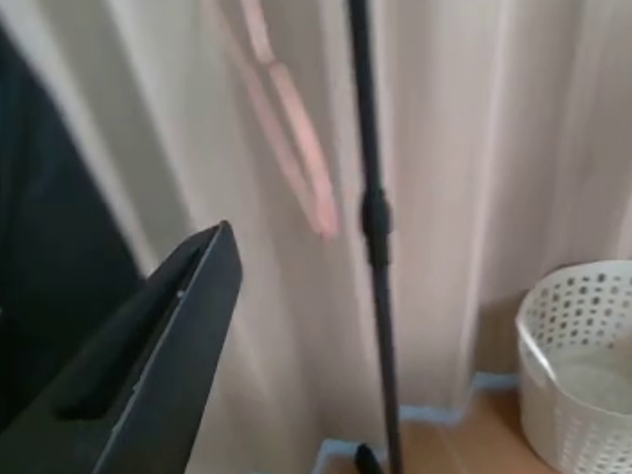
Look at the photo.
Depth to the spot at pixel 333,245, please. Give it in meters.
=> ~0.842 m
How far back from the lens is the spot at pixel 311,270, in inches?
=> ~35.2 in
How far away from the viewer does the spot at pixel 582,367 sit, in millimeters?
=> ~1305 mm
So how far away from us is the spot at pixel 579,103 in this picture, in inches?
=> ~33.8 in
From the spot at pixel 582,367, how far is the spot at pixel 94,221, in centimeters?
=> ~112.4 cm
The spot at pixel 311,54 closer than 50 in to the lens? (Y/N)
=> Y
